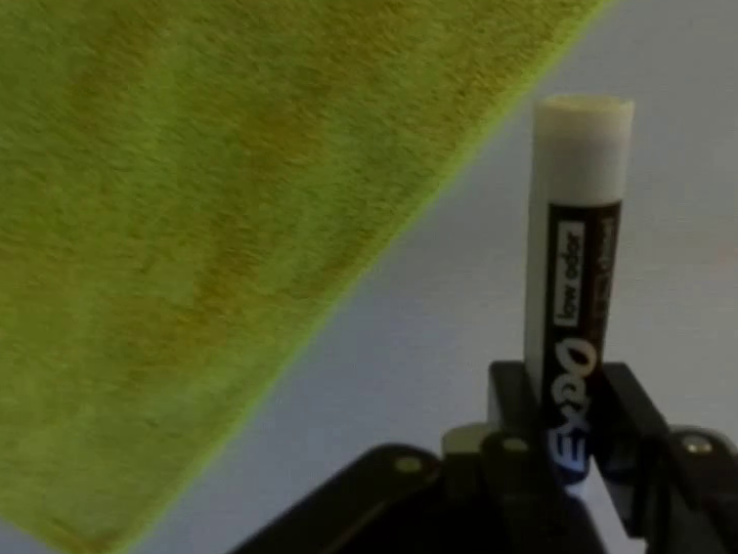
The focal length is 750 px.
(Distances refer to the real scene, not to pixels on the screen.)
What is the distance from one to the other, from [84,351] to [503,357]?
0.147 metres

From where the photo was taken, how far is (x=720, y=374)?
265 mm

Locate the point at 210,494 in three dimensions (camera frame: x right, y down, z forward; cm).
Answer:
(-6.1, 8.4, 29.3)

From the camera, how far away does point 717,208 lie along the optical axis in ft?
0.800

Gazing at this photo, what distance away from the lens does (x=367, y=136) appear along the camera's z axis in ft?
0.783

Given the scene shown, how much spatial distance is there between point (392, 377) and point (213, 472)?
80 millimetres

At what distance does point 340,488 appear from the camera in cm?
11.4

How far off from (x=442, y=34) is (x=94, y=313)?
0.148 metres

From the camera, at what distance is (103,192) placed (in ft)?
0.817

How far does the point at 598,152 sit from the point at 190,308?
16.7cm

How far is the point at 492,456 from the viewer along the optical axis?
0.396ft

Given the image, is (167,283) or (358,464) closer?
(358,464)

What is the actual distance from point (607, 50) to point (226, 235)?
0.134 meters

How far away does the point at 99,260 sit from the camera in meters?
0.258

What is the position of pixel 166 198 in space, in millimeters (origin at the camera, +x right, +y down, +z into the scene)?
(-65, -25, 249)

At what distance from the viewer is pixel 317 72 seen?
233 mm

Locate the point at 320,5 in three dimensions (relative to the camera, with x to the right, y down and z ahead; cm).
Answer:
(-1.4, -8.0, 22.6)

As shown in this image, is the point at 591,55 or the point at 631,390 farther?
the point at 591,55

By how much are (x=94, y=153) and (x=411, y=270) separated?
0.352 ft

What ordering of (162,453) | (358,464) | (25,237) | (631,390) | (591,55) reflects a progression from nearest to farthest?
1. (358,464)
2. (631,390)
3. (591,55)
4. (25,237)
5. (162,453)

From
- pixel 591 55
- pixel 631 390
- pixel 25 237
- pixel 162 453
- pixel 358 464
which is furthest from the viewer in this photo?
pixel 162 453

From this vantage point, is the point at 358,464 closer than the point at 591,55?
Yes

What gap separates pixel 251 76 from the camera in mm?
234
